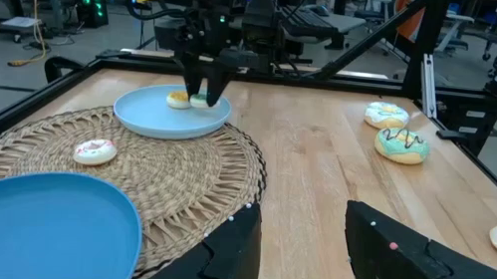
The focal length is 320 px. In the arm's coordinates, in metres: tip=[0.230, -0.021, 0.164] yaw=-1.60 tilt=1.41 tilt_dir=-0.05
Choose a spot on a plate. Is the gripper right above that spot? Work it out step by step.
Plate: pixel (155, 121)
Where the gripper would land: below the picture
Offset right in the picture ≈ -0.174 m
Offset up in the picture ≈ 0.381 m
Picture right, in the arm's axes = (cos(yaw), sin(yaw)) = (cos(-1.60), sin(-1.60)) = (-0.029, -1.000)
Picture up, in the arm's axes = (-sin(yaw), cos(yaw)) = (1.000, -0.029)
Move = offset right × picture right + offset up × picture up = -0.174 × (-0.029, -1.000) + 0.381 × (1.000, -0.029) = (0.386, 0.163) m
New position = tip + move = (0.230, -0.021) + (0.386, 0.163) = (0.616, 0.142) m
Length of the move = √(0.386² + 0.163²) = 0.419 m
Lined up (within 0.02 m)? 0.419 ≥ 0.02, so no
